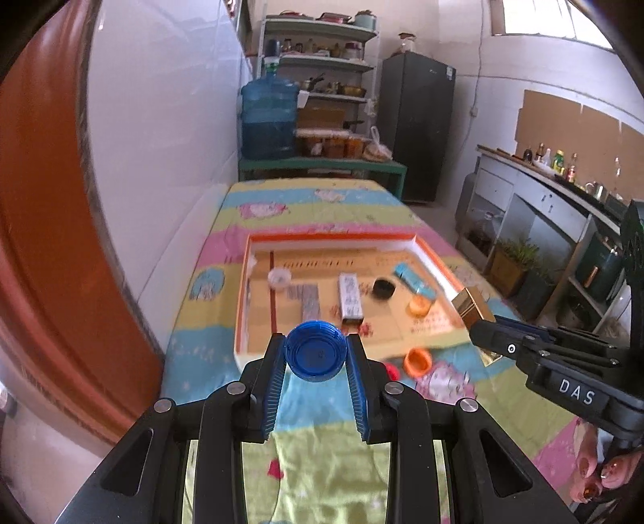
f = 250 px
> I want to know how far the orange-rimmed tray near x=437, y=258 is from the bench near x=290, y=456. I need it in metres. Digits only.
0.350
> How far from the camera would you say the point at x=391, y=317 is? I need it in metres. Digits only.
0.304
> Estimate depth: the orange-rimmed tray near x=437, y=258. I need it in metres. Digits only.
0.374
